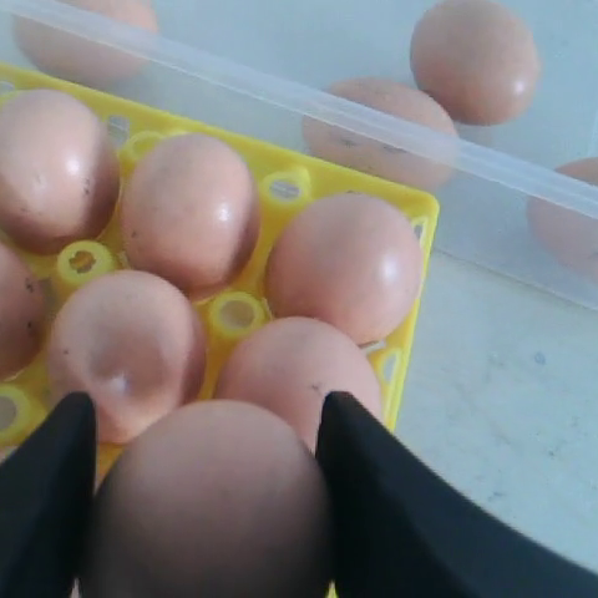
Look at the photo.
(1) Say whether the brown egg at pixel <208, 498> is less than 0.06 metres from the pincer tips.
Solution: Yes.
